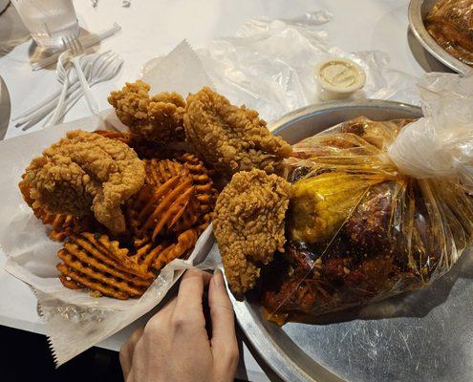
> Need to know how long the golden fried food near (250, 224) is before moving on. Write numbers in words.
Eleven centimetres
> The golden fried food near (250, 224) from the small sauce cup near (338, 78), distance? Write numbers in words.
Twenty-nine centimetres
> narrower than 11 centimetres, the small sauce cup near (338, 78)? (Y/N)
Y
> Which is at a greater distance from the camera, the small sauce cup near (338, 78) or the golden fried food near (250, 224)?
The small sauce cup
